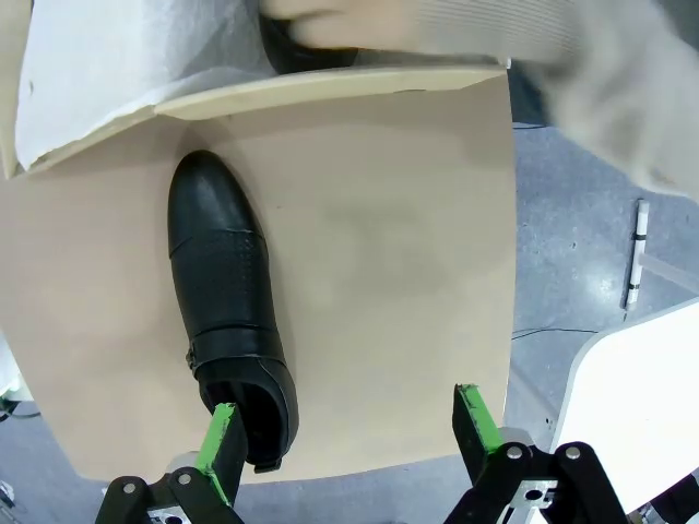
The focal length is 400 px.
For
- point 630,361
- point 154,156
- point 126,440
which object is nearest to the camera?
point 154,156

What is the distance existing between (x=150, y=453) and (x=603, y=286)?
64.97 inches

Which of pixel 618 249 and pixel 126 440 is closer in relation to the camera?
pixel 126 440

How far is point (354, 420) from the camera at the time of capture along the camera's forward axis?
42.0 cm

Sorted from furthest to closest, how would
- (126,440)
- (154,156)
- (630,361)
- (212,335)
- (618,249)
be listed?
(618,249)
(630,361)
(126,440)
(154,156)
(212,335)

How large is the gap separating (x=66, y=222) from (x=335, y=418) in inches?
13.85

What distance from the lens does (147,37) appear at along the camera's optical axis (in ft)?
0.60

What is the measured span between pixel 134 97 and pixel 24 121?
0.17 meters

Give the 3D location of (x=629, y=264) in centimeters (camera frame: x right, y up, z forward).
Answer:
(119.2, 3.0, 139.6)

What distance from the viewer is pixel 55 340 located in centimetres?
36.0

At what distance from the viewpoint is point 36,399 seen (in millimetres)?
383

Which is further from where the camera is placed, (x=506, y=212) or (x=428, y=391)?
(x=428, y=391)

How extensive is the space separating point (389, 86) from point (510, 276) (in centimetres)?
22.8

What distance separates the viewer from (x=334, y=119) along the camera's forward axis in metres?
0.32

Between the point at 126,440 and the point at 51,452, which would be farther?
the point at 51,452

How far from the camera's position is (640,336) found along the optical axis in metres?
0.44

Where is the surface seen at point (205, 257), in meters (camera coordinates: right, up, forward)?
(-0.111, 0.011, 0.294)

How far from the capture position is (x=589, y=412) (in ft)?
1.53

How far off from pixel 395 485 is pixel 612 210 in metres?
1.51

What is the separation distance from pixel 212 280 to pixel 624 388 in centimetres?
56.0

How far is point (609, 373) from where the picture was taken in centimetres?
45.0

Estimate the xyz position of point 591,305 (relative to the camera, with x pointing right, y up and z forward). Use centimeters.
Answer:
(100.5, -13.8, 143.7)

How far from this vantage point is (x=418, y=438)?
1.436 feet
